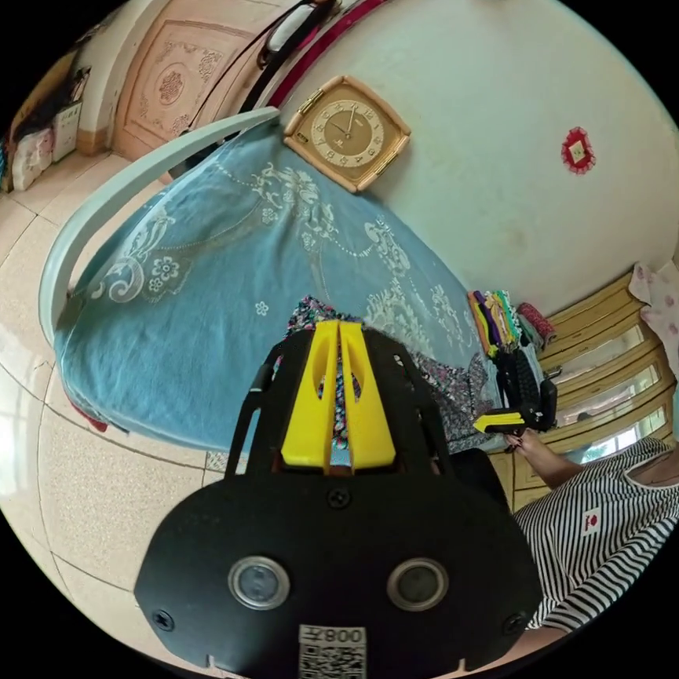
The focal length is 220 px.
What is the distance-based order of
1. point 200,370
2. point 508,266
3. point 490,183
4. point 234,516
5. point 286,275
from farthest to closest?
point 508,266 → point 490,183 → point 286,275 → point 200,370 → point 234,516

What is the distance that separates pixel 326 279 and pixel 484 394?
39.79 inches

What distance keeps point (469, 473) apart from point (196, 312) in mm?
997

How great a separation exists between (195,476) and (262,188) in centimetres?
96.1

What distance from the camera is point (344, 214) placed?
700 millimetres

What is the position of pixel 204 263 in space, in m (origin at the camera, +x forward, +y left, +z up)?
(0.319, 0.228, 0.126)

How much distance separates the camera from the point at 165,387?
22.4 cm

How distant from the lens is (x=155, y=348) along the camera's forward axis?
23.0 cm

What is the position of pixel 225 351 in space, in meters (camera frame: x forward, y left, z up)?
(0.298, 0.166, -0.018)

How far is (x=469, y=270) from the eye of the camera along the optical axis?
1333mm

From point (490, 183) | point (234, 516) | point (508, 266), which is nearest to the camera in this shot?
point (234, 516)

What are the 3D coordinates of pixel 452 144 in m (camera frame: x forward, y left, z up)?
(0.673, -0.511, 0.868)

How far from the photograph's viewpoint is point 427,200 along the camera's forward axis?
94.9cm

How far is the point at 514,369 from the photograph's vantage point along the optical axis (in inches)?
41.27

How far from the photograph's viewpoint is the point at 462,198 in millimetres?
908

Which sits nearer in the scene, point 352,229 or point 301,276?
point 301,276

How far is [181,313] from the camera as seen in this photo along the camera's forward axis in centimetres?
27.0

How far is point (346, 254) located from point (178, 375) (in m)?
0.525

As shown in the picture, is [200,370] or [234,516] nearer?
[234,516]

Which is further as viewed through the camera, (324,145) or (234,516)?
(324,145)

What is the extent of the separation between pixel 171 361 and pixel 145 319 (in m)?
0.070

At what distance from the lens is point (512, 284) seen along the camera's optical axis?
1.398 meters

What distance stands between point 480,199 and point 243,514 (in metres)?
1.392
